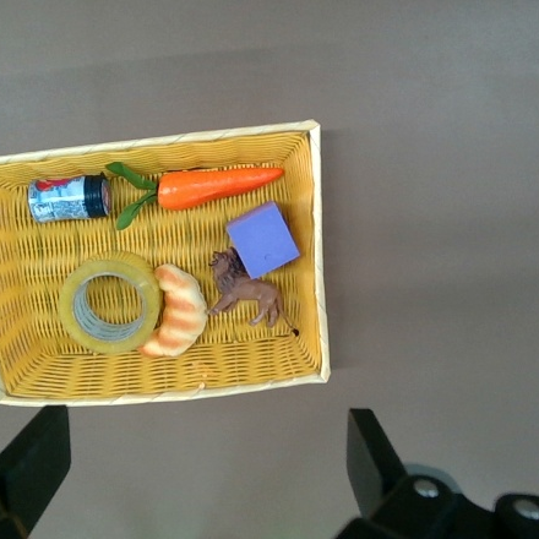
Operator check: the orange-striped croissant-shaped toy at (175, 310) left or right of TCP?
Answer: Hmm, left.
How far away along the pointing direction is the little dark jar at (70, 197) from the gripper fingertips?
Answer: 35.5 centimeters.
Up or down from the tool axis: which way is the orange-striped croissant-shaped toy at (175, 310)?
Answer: Shift down.
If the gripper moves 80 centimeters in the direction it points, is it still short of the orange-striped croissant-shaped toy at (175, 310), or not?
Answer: no
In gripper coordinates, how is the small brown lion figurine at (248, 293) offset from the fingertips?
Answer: Move the gripper 1.9 centimeters right, 3.8 centimeters down and 38.2 centimeters forward.
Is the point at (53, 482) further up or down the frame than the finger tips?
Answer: In the frame, the point at (53, 482) appears further down.
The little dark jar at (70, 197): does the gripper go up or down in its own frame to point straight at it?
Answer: In the gripper frame, the vertical direction toward the little dark jar at (70, 197) is up.
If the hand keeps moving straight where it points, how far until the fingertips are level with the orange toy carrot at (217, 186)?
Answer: 37.4 centimeters or so.
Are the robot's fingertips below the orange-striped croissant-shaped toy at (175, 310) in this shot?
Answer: Yes.
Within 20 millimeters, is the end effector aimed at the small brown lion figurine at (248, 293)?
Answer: no
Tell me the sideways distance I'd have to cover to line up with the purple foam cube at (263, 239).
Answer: Around 3.5 centimeters right.
